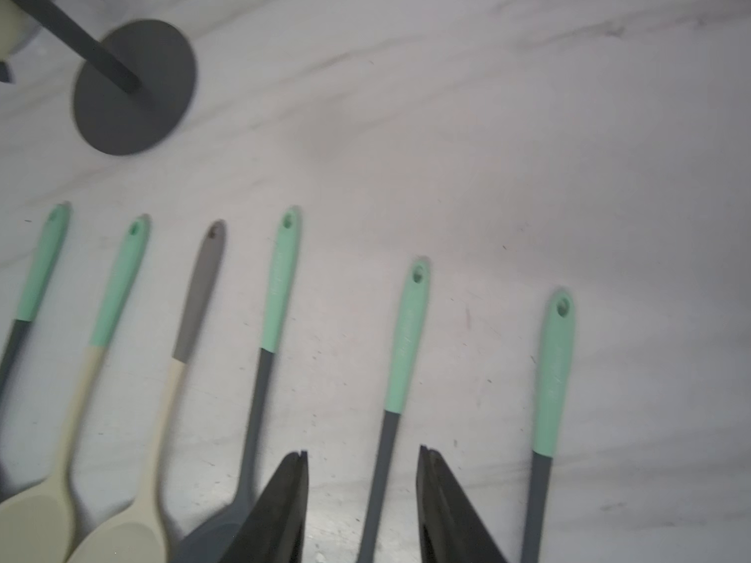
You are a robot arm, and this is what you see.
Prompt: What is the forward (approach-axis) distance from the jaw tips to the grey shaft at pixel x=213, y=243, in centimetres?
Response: Around 21.5 cm

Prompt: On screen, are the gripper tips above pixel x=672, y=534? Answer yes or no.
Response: Yes

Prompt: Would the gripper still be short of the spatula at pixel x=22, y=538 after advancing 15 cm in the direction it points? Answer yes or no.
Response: No

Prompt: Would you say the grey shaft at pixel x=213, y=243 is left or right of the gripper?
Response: Left

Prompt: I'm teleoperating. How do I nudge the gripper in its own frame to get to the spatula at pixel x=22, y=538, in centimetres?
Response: 28.1 cm left, 21.3 cm down, 9.1 cm forward

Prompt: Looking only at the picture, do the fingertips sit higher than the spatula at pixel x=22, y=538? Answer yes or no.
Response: Yes

